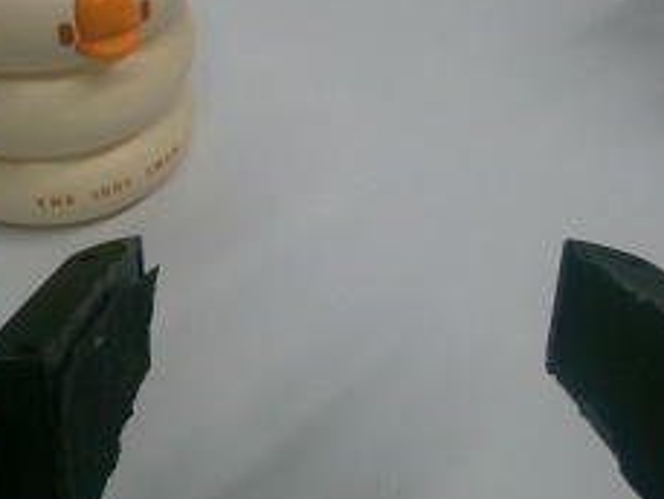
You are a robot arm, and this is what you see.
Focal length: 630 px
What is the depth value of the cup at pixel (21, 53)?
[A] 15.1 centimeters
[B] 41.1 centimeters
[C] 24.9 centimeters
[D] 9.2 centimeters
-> [A] 15.1 centimeters
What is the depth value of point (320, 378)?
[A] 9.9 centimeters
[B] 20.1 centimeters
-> [B] 20.1 centimeters
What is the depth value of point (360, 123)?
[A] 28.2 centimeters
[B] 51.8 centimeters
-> [A] 28.2 centimeters
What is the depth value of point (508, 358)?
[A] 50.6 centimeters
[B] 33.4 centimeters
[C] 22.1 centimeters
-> [C] 22.1 centimeters
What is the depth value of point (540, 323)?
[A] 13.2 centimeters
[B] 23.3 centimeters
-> [B] 23.3 centimeters
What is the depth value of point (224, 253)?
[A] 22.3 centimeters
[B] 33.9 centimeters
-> [A] 22.3 centimeters
